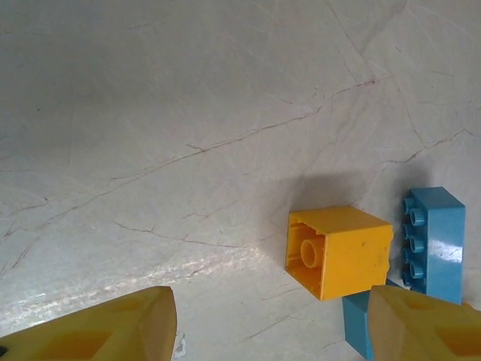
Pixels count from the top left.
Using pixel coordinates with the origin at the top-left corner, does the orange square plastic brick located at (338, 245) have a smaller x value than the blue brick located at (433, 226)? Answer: yes
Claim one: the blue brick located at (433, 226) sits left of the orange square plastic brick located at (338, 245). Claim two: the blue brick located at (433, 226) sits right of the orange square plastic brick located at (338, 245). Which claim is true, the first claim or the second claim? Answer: the second claim
